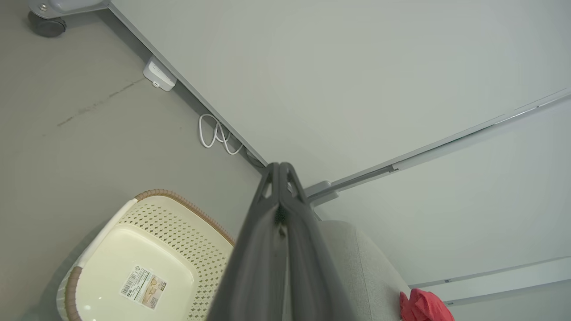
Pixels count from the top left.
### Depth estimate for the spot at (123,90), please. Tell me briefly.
Somewhere near 59 centimeters.

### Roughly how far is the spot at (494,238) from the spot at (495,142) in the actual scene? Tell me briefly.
Approximately 66 centimeters.

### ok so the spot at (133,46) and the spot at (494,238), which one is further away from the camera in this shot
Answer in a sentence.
The spot at (494,238) is the farther one.

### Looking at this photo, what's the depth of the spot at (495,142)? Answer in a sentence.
I'd estimate 74 centimeters.

